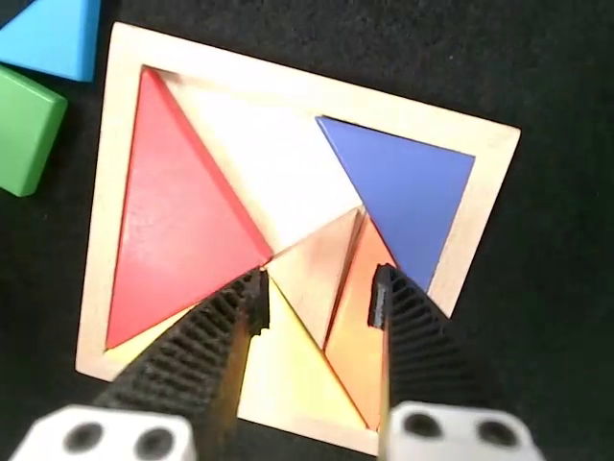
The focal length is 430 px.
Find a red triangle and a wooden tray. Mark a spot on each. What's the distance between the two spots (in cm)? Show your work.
Red triangle: at (173, 222), depth ≈ 14.3 cm
Wooden tray: at (110, 192), depth ≈ 14.2 cm
Gap across the image ≈ 2.2 cm
Depth gap = 14.3 - 14.2 = 0.1 cm
Straight-line distance = sqrt(gap across the image^2 + depth gap^2) = sqrt(2.2^2 + 0.1^2) = 2.2 cm
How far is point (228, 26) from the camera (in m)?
0.135
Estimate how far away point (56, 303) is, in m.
0.163
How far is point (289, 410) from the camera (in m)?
0.160
